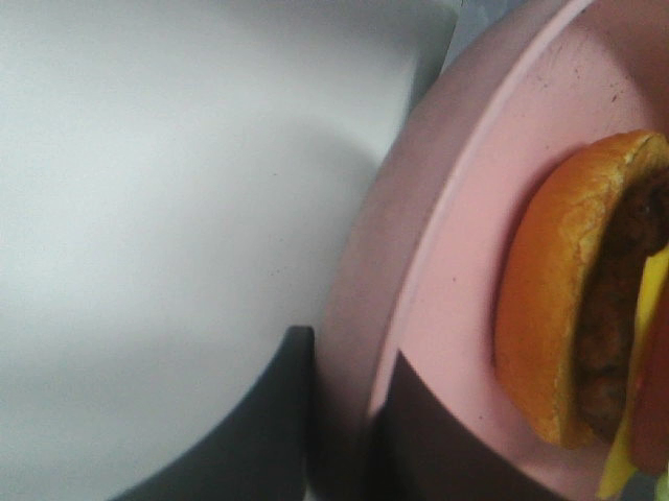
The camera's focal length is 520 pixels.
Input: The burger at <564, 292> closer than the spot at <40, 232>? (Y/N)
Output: Y.
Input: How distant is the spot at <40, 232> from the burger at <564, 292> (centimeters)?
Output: Approx. 16.8 cm.
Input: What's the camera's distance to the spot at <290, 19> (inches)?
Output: Approx. 9.8 in.
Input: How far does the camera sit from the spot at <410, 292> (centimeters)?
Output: Approx. 7.5 cm.
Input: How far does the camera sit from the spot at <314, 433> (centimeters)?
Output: Approx. 8.9 cm.
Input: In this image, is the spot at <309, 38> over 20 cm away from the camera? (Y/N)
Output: Y.
